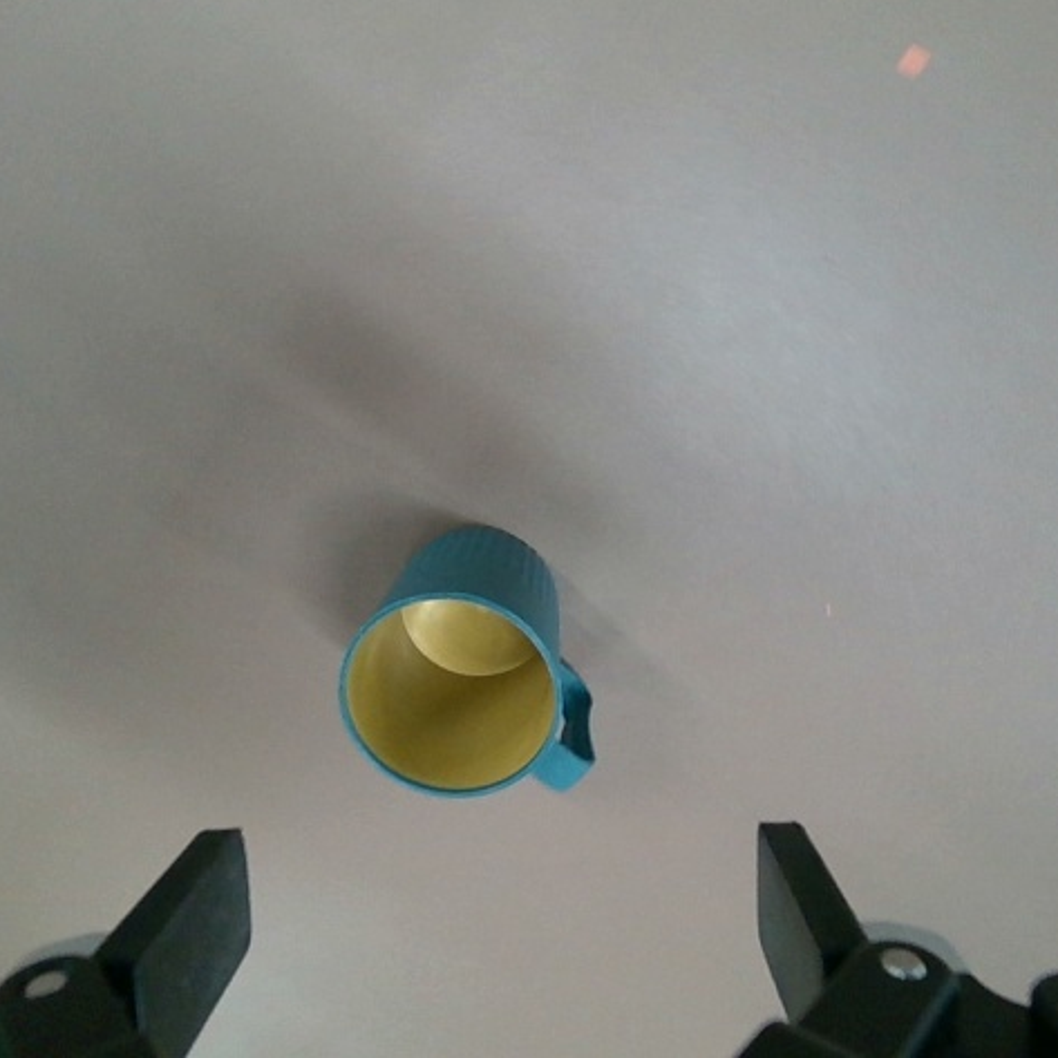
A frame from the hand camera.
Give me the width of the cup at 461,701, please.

around 8.1 cm

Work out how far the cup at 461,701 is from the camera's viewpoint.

around 38.0 cm

